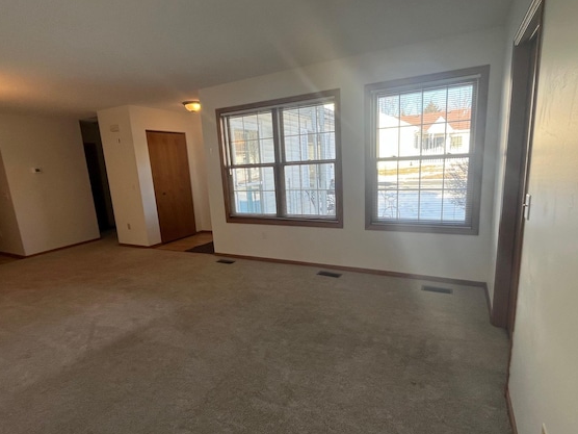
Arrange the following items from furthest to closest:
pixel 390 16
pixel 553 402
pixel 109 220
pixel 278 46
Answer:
pixel 109 220 → pixel 278 46 → pixel 390 16 → pixel 553 402

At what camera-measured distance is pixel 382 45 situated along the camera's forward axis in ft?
10.2

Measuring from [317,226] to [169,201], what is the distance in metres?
3.42

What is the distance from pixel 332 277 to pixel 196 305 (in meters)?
1.60

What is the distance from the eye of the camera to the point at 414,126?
129 inches

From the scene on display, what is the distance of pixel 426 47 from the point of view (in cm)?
308

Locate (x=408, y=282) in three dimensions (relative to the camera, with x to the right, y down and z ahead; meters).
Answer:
(1.35, 0.74, 3.44)

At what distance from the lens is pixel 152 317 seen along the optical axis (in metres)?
2.96

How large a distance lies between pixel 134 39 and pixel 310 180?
2.35 metres

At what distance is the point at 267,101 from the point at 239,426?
140 inches

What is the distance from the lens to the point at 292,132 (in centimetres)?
405

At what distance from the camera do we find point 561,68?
116cm

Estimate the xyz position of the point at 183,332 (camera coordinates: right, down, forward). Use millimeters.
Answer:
(-916, 1006, 2655)

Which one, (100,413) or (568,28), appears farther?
(100,413)

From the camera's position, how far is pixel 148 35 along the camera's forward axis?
8.63ft

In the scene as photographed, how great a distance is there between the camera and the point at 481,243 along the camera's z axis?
3123mm

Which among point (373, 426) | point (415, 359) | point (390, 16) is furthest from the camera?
point (390, 16)

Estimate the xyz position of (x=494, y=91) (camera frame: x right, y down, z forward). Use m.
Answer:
(1.92, -1.17, 2.86)

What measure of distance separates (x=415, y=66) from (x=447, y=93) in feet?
1.40

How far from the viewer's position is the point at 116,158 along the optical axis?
5.56 metres

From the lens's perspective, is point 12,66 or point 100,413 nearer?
point 100,413

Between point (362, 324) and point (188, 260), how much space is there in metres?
3.04

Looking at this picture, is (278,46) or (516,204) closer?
(516,204)
